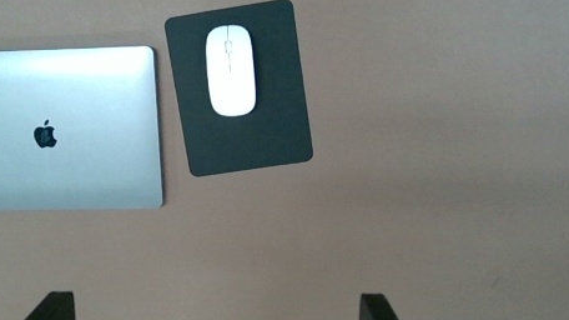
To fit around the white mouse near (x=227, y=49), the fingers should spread 5.9 cm.
